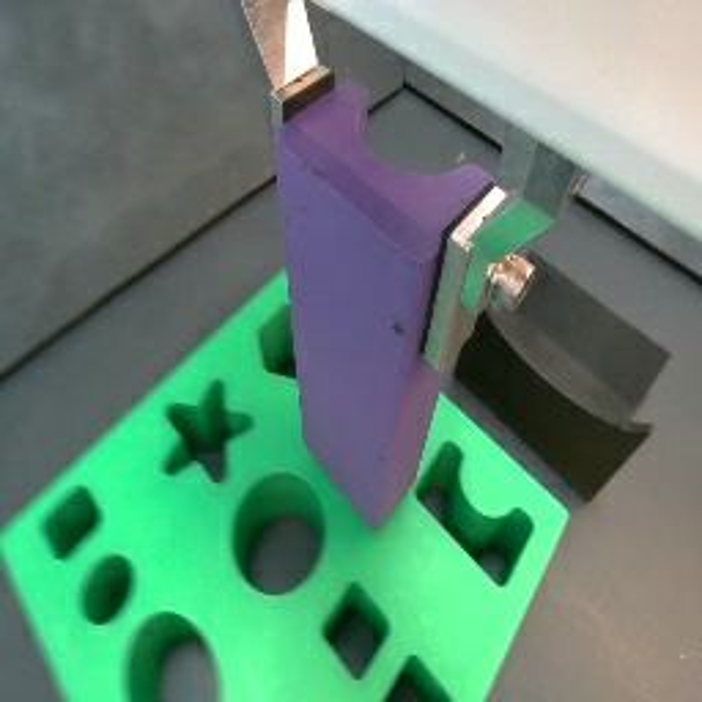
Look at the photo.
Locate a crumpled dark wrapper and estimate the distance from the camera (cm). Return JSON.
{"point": null, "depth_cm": null}

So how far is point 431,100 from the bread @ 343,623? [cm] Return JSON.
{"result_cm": null}

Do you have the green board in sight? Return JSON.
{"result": true}

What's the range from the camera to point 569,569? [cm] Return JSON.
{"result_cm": 28.2}

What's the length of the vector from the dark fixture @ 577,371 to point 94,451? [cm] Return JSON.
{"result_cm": 35.5}

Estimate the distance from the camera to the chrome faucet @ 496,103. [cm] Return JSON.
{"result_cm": null}

